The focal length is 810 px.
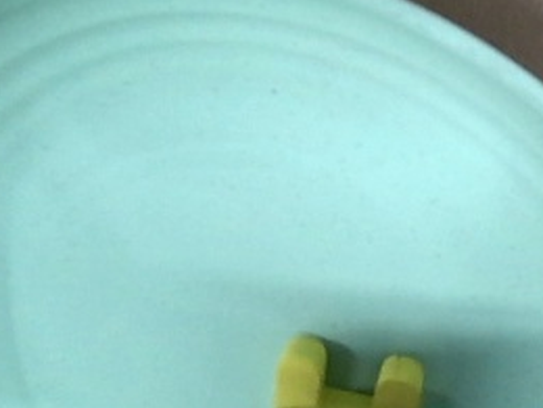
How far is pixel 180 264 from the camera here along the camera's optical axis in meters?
0.17

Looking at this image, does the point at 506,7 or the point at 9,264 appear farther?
the point at 9,264

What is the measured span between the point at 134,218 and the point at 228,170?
0.03 meters

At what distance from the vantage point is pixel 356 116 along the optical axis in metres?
0.15

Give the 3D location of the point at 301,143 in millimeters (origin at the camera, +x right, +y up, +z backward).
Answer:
(6, 11, -153)

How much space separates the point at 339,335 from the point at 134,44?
0.07m

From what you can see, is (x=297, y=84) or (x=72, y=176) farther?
(x=72, y=176)

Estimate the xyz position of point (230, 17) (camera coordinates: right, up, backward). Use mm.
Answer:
(-7, 32, -141)

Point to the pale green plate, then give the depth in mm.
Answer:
[53,220], 180 mm

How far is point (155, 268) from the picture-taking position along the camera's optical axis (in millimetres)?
177

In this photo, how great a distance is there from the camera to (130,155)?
167 millimetres

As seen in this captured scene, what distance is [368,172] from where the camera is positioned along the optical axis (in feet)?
0.49

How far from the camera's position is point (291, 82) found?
0.15 meters

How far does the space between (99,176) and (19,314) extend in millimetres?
44

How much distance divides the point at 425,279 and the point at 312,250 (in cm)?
2.3

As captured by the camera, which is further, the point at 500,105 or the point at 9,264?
the point at 9,264

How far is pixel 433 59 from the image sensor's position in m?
0.13

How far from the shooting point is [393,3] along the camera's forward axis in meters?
0.11
